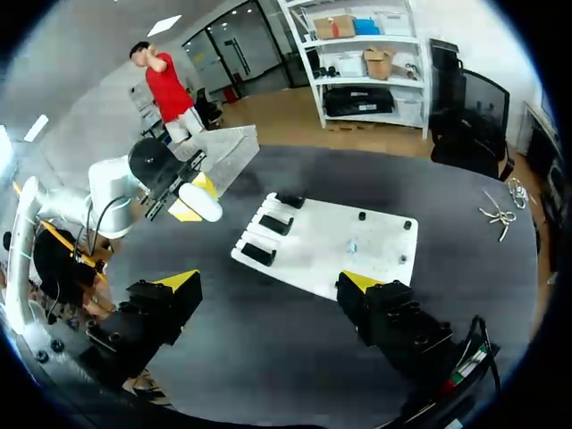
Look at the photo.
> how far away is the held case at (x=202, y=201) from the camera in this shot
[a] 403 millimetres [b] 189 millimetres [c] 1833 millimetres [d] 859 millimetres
[b] 189 millimetres
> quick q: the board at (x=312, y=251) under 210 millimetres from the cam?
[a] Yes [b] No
[b] No
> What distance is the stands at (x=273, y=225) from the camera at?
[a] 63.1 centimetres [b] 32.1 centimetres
[b] 32.1 centimetres
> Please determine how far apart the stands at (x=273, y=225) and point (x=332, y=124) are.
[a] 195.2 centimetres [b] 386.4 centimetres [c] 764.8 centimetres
[a] 195.2 centimetres
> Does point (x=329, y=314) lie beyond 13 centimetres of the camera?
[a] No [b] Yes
[b] Yes
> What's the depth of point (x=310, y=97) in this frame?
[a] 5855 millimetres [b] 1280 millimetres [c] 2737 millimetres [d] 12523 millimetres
[c] 2737 millimetres
